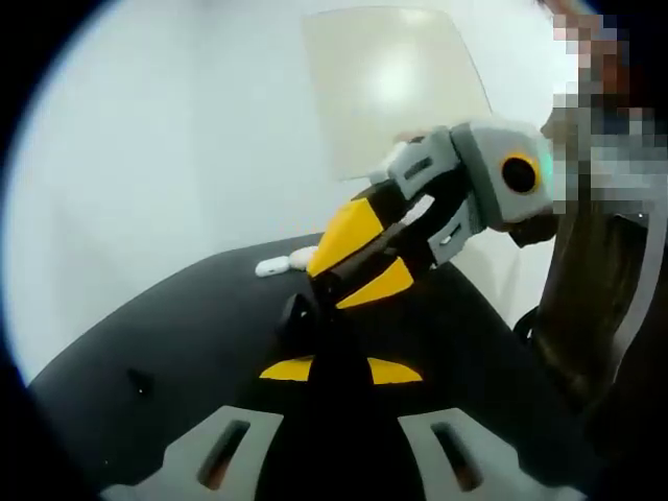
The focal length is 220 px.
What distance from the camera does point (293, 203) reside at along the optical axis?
26.52 inches

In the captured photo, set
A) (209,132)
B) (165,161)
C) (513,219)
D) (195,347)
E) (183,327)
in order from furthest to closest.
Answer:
(209,132)
(165,161)
(183,327)
(195,347)
(513,219)

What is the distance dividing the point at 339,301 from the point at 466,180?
120mm

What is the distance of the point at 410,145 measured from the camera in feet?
0.373

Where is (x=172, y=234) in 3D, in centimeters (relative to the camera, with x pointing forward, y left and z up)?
(56.0, 54.9, 7.5)

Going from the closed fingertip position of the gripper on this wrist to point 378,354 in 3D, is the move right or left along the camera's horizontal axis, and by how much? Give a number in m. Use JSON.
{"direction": "right", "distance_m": 0.027}

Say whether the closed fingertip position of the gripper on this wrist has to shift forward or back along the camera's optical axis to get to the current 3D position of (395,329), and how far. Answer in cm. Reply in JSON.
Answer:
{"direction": "forward", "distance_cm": 3.8}

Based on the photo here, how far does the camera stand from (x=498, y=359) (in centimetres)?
9.9

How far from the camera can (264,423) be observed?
1.97 inches

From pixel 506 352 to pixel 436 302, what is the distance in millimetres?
87

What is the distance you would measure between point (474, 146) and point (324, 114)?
616 millimetres

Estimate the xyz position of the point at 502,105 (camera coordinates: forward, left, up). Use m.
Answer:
(0.503, -0.589, 0.557)

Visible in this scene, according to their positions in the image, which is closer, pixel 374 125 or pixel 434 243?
pixel 434 243

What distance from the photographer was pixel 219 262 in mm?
538

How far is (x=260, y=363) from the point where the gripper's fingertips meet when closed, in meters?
0.066

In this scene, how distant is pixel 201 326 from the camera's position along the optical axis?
205mm

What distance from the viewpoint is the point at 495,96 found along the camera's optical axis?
495 millimetres

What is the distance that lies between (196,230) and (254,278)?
52.3 centimetres

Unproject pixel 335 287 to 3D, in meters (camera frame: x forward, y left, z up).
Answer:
(0.123, 0.004, -0.017)

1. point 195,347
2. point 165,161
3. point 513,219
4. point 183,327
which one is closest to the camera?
point 513,219

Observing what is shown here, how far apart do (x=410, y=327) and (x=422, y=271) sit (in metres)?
0.053

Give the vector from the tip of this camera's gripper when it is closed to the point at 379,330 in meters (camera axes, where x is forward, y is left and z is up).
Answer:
(0.040, -0.031, -0.006)

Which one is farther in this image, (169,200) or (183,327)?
(169,200)

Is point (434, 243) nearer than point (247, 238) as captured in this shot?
Yes

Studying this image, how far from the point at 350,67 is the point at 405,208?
0.709 metres

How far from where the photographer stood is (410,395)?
2.66 inches

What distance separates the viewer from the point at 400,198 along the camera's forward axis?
11.8 centimetres
